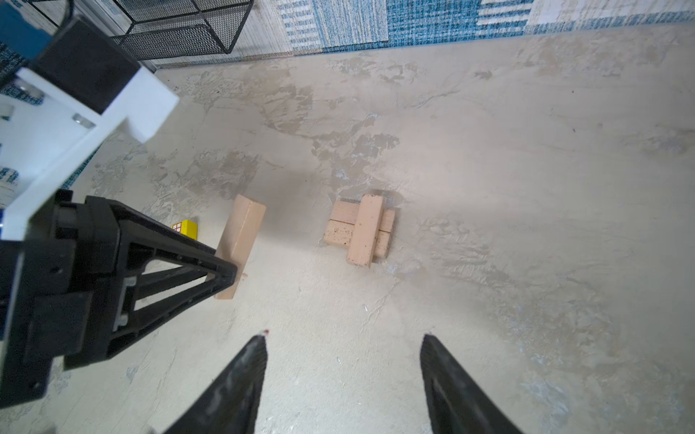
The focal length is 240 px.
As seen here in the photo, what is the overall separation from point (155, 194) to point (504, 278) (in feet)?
1.690

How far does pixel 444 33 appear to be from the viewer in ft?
1.348

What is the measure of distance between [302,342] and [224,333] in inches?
3.83

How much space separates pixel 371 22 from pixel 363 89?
131 mm

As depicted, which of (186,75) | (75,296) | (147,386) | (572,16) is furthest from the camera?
(186,75)

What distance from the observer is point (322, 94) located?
0.413m

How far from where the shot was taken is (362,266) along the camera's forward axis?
0.255 m

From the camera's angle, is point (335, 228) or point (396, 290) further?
point (335, 228)

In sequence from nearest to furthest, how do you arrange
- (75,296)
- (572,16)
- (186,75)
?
(75,296) < (572,16) < (186,75)

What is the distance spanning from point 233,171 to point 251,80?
207mm

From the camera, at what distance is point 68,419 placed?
289mm

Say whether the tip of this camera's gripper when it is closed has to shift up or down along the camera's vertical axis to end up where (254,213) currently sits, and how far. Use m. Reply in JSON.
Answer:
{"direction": "up", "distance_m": 0.050}

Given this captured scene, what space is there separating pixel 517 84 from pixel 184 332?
20.30 inches

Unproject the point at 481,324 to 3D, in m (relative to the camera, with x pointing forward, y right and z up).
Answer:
(0.226, 0.127, -0.096)

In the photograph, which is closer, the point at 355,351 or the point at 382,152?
the point at 355,351

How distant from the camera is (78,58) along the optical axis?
0.106 meters

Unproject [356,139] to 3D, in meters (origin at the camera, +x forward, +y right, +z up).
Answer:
(0.354, 0.018, 0.099)

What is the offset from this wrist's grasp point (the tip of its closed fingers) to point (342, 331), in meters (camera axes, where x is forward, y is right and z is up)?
(0.159, 0.000, -0.064)

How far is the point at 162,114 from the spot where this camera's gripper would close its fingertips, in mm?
145

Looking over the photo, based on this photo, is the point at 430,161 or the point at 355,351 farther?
the point at 430,161

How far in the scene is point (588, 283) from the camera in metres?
0.218

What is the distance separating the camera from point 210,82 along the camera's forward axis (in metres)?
0.522

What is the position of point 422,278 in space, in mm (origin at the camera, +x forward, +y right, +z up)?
(255, 82, -63)

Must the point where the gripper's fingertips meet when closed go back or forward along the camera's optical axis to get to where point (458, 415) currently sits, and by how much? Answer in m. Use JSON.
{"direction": "back", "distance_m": 0.028}

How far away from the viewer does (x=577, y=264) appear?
226 mm

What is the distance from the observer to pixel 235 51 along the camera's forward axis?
0.542 metres

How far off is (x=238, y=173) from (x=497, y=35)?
1.514ft
